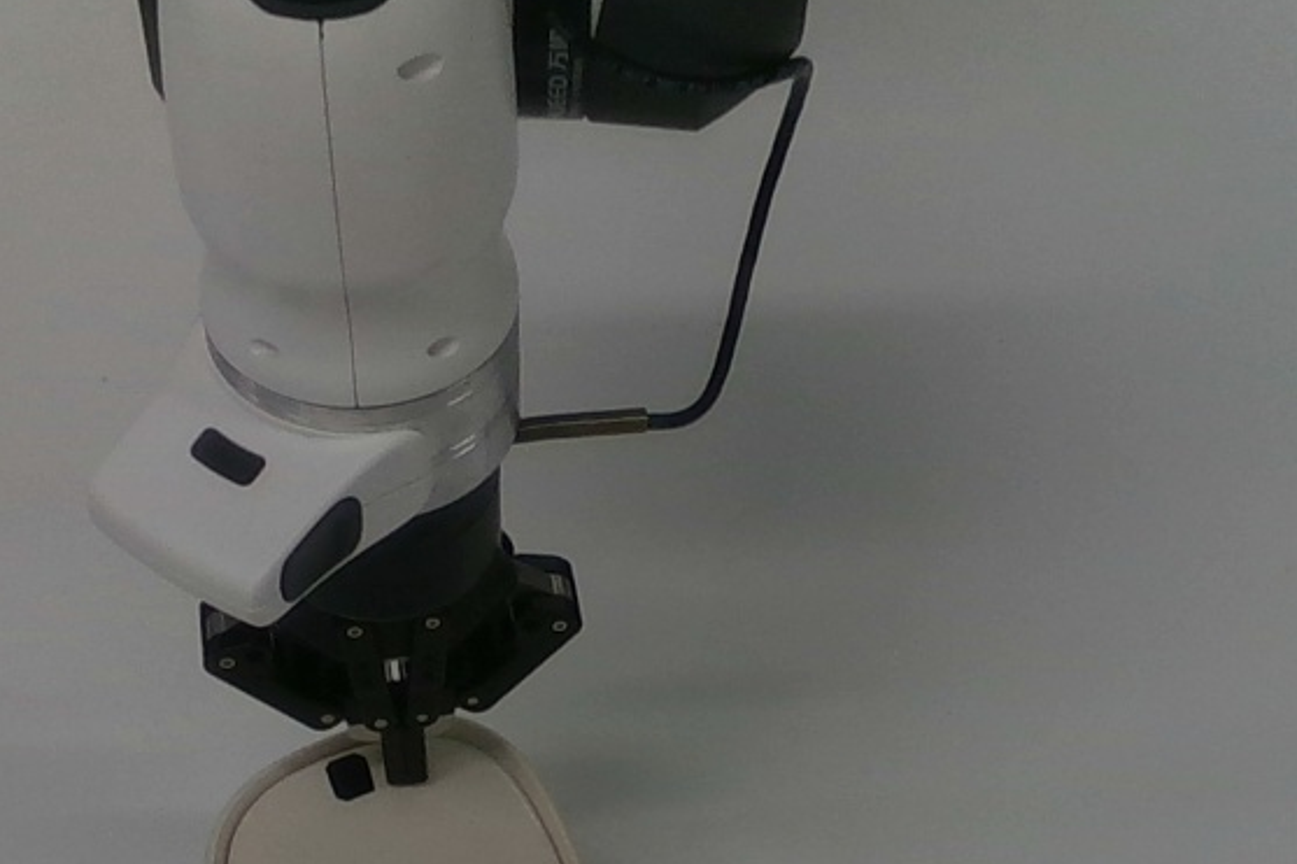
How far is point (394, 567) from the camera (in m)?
0.616
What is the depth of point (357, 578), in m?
0.619
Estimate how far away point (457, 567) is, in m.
0.629
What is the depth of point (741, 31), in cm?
55.6
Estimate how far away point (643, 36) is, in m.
0.554
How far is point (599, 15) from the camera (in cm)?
55.0
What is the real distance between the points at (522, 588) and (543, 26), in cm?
19.4
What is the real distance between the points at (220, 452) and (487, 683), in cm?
17.5
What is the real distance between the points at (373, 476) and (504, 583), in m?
0.121
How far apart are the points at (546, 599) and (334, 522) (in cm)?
14.6
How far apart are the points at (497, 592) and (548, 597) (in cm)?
2.4
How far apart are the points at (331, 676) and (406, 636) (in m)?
0.045
